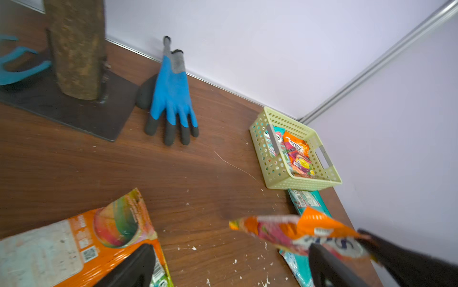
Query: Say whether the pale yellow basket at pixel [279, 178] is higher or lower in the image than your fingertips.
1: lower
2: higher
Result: 2
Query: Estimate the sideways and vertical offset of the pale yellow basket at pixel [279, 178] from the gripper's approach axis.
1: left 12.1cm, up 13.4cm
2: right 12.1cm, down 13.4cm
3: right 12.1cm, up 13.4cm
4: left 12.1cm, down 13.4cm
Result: 2
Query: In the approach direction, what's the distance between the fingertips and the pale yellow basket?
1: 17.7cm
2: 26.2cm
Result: 2
